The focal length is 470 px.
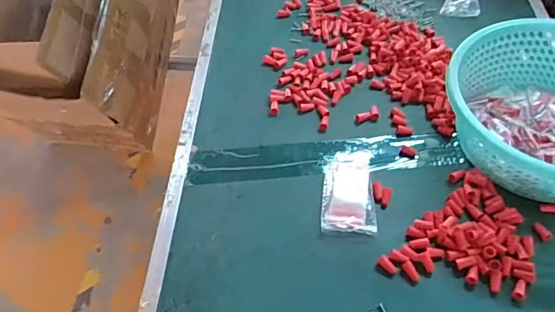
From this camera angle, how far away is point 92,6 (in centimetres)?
135.7

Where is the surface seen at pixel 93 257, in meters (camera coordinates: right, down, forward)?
(-0.547, 0.303, 1.381)

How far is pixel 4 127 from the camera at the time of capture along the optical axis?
1.586 metres

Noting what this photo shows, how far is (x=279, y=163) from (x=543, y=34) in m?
0.418

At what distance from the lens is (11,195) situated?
153.7 cm

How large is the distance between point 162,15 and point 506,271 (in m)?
1.357

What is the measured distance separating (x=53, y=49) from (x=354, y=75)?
2.821 ft

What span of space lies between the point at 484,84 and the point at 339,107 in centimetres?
21.8

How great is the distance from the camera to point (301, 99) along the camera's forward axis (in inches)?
28.08

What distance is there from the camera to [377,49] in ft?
2.538

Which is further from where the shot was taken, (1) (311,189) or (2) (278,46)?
(2) (278,46)

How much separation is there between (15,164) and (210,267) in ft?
4.308

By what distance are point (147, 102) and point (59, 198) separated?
432 millimetres

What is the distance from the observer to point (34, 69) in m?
1.198

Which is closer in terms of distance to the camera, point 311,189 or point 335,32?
point 311,189

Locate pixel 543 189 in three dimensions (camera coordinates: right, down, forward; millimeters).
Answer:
(315, 40, 557)

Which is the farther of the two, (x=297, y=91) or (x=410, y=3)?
(x=410, y=3)

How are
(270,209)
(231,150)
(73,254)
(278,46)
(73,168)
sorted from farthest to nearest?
(73,168), (73,254), (278,46), (231,150), (270,209)

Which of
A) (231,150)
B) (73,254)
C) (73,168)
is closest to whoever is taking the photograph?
(231,150)

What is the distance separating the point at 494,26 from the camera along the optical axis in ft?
2.161

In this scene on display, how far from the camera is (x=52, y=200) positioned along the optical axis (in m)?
1.517

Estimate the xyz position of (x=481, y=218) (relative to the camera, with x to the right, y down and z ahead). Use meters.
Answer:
(0.252, 0.077, 0.581)

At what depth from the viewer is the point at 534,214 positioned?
587mm
